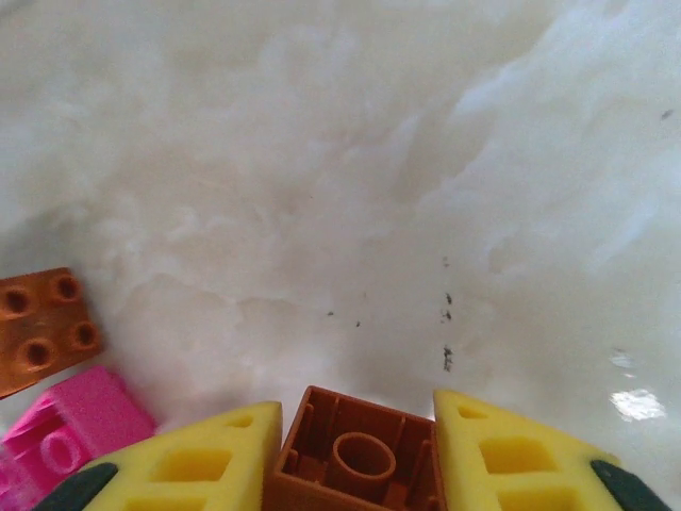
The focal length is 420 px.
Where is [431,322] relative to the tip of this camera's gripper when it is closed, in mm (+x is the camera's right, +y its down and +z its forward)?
(23, -19, 16)

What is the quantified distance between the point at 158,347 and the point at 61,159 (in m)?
0.069

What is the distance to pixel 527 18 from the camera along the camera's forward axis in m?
0.092

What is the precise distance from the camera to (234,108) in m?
0.115

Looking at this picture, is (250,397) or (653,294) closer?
(653,294)

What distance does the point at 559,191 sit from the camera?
9.6 centimetres

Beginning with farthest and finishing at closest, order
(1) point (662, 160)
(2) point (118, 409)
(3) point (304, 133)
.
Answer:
(2) point (118, 409) → (3) point (304, 133) → (1) point (662, 160)

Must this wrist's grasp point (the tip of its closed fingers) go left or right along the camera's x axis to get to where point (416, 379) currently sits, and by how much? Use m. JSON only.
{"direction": "right", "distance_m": 0.020}

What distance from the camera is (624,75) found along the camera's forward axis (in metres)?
0.089

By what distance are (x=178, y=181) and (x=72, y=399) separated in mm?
71

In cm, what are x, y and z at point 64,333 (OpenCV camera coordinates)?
(-8.7, 2.3, 13.0)

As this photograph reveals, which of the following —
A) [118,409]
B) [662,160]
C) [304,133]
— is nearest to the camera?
[662,160]

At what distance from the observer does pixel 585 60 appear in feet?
0.296

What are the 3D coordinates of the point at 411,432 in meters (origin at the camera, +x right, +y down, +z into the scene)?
(0.012, 0.030, 0.072)

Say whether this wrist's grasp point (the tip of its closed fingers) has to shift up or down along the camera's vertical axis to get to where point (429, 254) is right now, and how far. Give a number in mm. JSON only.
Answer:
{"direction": "up", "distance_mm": 37}

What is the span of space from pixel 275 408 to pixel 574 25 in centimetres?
10.3

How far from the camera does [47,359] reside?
12.1cm

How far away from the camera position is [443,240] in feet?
0.344

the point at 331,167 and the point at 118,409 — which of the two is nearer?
the point at 331,167

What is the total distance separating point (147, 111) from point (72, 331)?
2.82 inches

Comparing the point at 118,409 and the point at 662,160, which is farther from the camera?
the point at 118,409

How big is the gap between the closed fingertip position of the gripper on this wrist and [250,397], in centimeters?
4.6

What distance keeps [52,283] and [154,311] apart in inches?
1.24

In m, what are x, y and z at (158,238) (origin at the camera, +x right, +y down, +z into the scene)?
(-0.056, -0.007, 0.129)

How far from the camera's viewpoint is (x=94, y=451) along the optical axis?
4.63 inches

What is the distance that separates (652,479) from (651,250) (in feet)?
0.183

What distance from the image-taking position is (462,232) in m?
0.103
